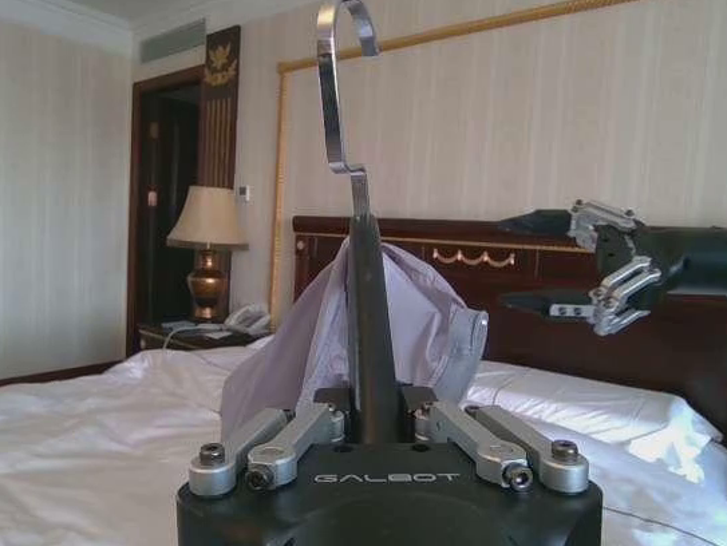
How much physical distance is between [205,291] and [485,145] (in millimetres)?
1621

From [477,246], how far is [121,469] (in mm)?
1500

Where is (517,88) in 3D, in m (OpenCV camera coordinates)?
(0.591, -0.708, 2.052)

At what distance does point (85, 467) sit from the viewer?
1067 mm

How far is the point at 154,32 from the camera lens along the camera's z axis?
3530 mm

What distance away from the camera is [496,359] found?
209.6cm

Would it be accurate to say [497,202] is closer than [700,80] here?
No

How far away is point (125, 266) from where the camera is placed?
3827 millimetres

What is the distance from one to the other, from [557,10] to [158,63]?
2666mm

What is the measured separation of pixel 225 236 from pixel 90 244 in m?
1.50

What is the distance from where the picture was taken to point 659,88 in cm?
177.2

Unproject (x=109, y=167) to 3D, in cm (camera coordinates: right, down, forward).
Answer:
(-181.1, -74.8, 367.4)

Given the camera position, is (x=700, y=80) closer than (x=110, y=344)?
Yes

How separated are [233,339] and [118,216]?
189.0cm

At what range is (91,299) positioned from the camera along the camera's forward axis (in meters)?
3.66

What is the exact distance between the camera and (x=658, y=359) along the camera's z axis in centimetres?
176.0

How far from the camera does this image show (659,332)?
175.2 cm

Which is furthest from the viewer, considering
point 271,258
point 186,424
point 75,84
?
point 75,84

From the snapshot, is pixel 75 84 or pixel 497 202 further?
pixel 75 84

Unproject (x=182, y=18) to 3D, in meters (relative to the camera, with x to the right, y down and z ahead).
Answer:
(-1.160, -1.637, 3.332)

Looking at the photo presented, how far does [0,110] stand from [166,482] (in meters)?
3.10

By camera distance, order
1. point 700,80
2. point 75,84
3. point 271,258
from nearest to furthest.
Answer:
point 700,80, point 271,258, point 75,84

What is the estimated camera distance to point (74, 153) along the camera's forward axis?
3475 mm
